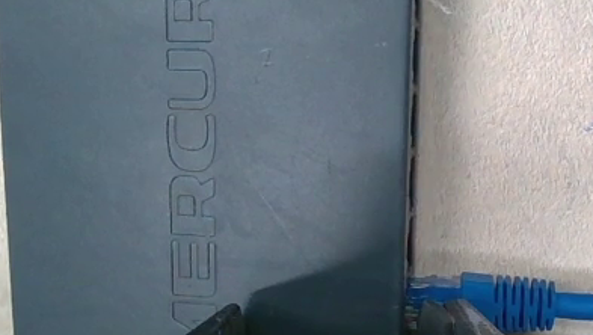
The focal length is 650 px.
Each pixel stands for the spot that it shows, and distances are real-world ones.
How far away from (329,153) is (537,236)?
0.06 metres

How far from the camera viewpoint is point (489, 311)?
0.14m

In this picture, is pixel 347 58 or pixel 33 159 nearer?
pixel 347 58

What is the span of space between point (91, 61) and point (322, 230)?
64mm

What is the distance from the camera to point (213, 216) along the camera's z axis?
15.0cm

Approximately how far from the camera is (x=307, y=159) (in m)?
0.14

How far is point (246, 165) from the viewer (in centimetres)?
14.6

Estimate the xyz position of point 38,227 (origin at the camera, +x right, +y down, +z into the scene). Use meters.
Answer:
(-0.060, 0.014, 0.162)

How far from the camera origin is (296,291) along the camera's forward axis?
14.6cm

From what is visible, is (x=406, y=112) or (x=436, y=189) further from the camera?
(x=436, y=189)

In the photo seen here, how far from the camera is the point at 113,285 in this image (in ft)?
0.52

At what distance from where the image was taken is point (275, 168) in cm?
14.4

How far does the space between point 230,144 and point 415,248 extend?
5.4 centimetres

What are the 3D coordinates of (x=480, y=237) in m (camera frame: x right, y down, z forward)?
(0.046, 0.018, 0.158)

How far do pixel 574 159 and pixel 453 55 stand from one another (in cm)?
3.9

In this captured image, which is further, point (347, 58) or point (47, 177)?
point (47, 177)

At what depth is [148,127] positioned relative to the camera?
152mm

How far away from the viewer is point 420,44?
15.8 centimetres

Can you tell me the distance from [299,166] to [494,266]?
0.186 feet

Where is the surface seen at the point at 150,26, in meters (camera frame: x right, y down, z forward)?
(-0.031, -0.030, 0.148)
